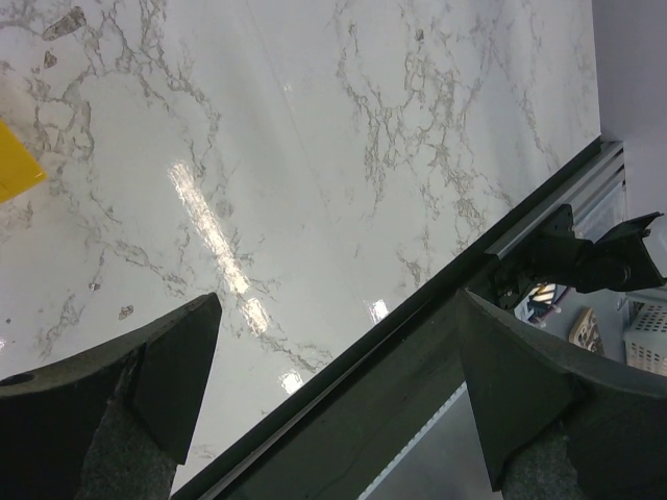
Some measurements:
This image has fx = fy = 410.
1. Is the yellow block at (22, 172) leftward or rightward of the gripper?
Left.
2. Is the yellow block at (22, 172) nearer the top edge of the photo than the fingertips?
Yes.
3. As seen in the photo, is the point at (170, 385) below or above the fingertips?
Below.
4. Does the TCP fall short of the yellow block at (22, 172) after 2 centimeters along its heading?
Yes.
